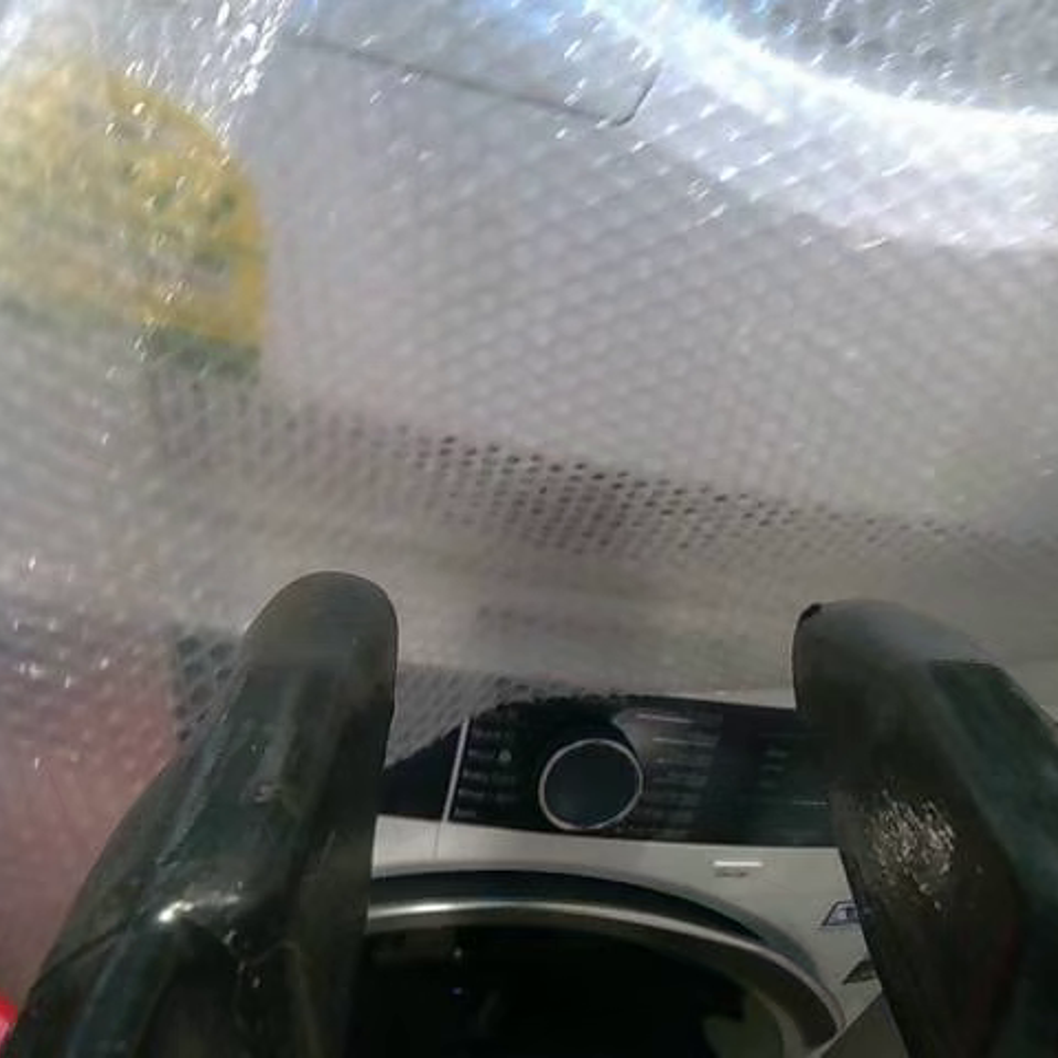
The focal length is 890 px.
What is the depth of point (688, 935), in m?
0.472
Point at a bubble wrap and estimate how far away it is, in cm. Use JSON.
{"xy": [631, 329], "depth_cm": 25.6}
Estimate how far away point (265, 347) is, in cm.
25.6
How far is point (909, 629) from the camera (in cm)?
8.5
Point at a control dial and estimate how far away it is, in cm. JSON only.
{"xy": [591, 772], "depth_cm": 40.7}
